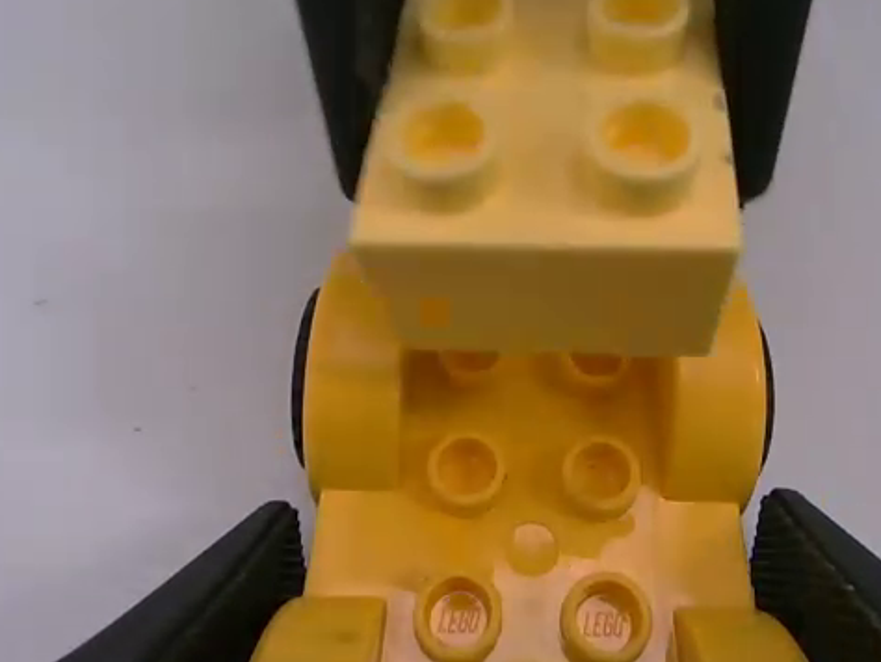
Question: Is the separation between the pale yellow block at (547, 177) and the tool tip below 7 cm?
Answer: yes

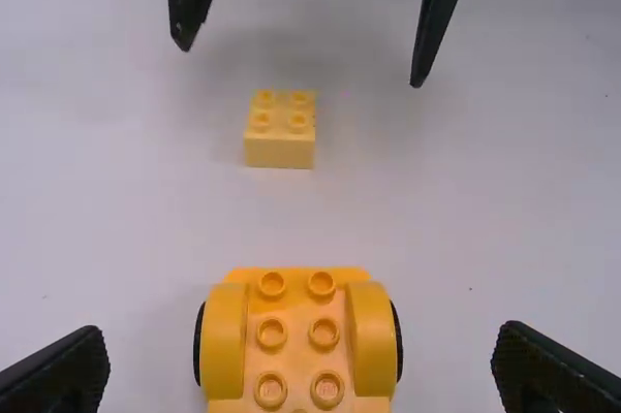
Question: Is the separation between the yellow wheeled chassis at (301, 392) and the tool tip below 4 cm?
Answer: yes

